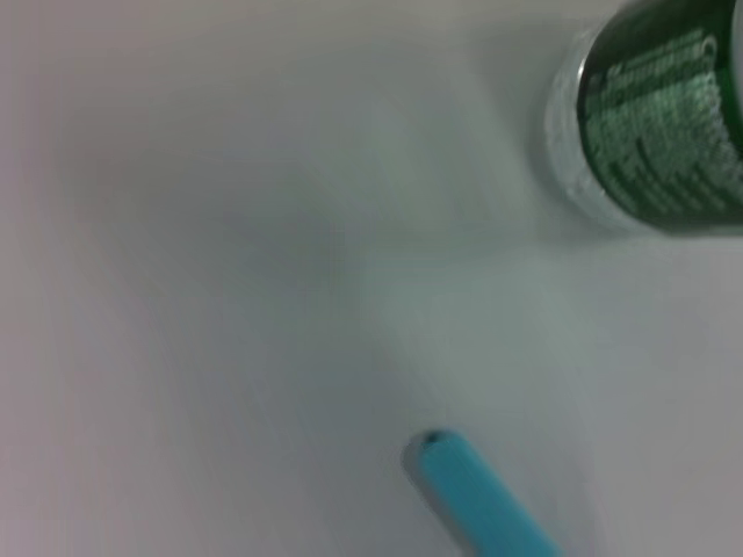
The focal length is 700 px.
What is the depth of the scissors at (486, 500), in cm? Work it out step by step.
Real span ≈ 1.6 cm
Opposite edges: (456, 525), (504, 486)
Span in the image = sqrt((504 - 456)^2 + (525 - 486)^2) = 62 px
Depth = focal length * real span / span in the image = 700 * 1.6 / 62 = 18.1 cm
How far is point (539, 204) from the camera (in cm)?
19.1
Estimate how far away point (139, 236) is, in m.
0.178
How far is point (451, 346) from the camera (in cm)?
19.0
